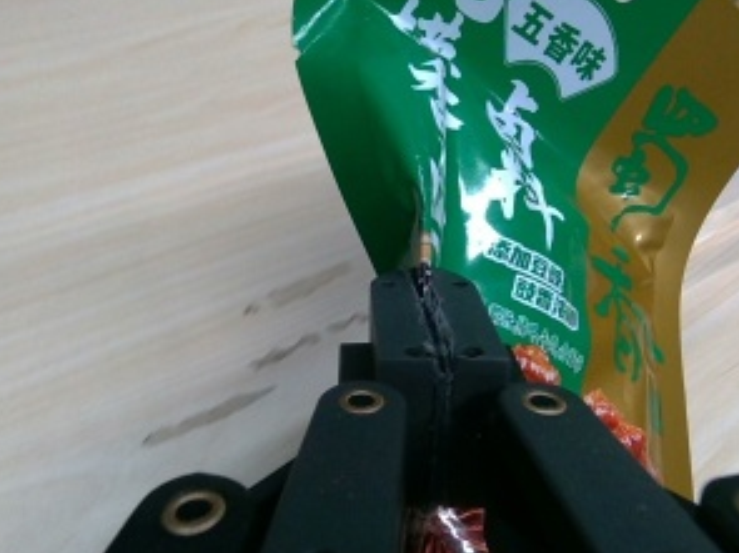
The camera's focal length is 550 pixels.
Measured from the camera, the spot at (21, 396) is 19 cm away.
The straight-line distance between the spot at (43, 8) and the spot at (487, 349) is 38 cm.
In the real scene, the spot at (88, 416) and the spot at (26, 136) are separated by 16 cm, point to point.
Of the spot at (16, 83) and the spot at (487, 349), the camera is farther from the spot at (16, 83).
